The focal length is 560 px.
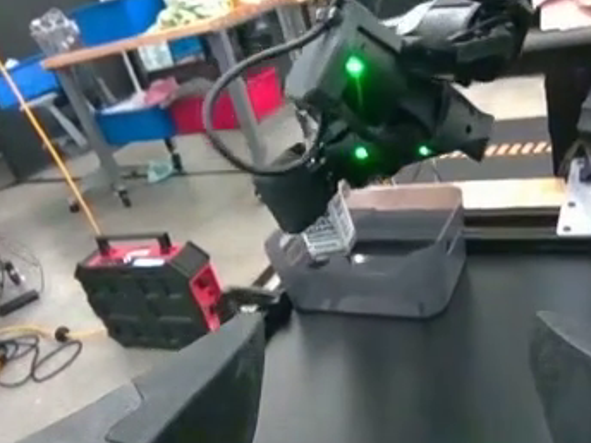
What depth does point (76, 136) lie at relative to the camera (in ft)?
12.66

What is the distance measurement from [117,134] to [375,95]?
3.56 meters

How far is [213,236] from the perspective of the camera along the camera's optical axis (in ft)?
10.00

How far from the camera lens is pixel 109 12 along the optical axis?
3094mm

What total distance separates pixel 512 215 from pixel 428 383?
263 mm

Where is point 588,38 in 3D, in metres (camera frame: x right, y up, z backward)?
(0.423, 0.265, -0.770)

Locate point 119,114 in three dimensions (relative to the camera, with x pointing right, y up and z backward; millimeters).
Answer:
(-1088, 668, -3608)

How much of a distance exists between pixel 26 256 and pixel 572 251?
361.2cm

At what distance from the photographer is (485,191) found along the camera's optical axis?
0.71 metres

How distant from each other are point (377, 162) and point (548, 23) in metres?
0.57

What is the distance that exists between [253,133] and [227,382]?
3.13 meters

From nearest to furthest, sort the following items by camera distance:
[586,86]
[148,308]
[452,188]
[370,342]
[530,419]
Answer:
[530,419] → [370,342] → [452,188] → [586,86] → [148,308]

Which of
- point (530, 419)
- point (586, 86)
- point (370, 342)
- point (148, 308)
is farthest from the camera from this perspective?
point (148, 308)

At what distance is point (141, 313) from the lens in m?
2.13

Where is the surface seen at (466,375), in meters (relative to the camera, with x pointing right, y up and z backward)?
(0.144, -0.130, -0.454)

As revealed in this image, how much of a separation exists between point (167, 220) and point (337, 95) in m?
3.19

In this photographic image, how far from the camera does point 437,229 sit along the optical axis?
0.62 m

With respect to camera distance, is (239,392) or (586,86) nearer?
(239,392)

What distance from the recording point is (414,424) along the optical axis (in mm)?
426

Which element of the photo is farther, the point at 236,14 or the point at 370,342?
the point at 236,14

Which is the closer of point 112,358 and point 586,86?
point 586,86

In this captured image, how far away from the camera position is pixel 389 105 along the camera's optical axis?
14.76 inches

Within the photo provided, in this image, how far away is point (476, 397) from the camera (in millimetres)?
430
